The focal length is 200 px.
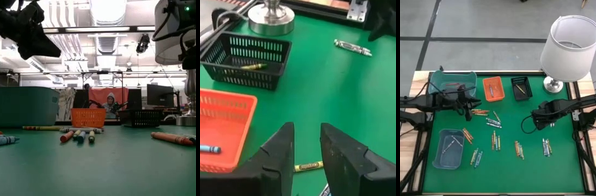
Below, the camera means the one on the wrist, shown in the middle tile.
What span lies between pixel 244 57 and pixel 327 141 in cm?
40.3

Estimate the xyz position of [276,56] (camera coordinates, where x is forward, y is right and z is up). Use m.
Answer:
(0.444, -0.049, 0.091)

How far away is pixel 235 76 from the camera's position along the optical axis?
14.69 inches

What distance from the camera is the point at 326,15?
2.018 ft

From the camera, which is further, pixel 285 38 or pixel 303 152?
pixel 285 38

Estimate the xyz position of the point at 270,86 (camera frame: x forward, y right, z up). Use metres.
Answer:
(0.386, -0.053, 0.022)

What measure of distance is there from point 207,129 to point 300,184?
0.552 feet

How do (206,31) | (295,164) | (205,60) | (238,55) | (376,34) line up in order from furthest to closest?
(206,31) > (238,55) > (376,34) > (205,60) > (295,164)

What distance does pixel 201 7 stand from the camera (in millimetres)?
2496

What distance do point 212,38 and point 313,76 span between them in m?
0.259

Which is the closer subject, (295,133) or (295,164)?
(295,164)

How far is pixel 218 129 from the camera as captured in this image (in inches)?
12.72

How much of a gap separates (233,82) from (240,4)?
2.607 m

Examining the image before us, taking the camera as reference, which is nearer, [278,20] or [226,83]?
[226,83]

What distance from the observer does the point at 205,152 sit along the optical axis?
0.293m

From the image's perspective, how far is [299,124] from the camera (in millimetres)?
349

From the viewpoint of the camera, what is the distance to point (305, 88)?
1.348 ft

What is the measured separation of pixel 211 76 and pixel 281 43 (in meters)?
0.155

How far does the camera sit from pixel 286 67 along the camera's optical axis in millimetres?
451

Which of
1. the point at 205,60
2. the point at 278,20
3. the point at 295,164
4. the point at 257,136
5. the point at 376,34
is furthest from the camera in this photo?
the point at 278,20

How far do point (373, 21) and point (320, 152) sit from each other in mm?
299

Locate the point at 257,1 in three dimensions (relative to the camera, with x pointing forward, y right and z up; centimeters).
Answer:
(63.3, -12.8, 30.6)

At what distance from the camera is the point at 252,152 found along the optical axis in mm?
306
